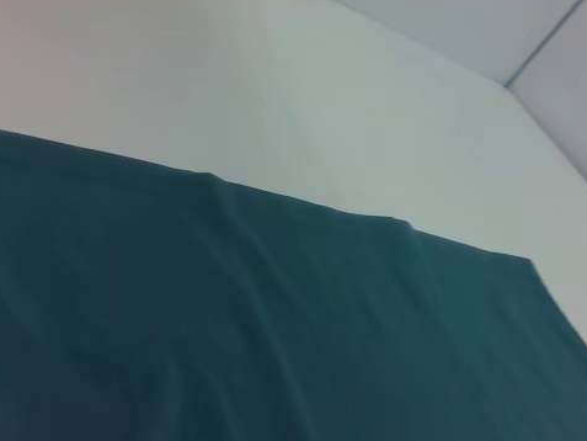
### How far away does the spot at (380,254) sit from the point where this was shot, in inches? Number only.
21.5

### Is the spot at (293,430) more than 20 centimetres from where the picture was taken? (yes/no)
yes

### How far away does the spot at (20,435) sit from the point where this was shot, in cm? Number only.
28.2

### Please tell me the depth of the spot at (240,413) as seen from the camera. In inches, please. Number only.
14.0

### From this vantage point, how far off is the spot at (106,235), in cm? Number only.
39.3

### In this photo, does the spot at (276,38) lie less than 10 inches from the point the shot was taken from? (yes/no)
no

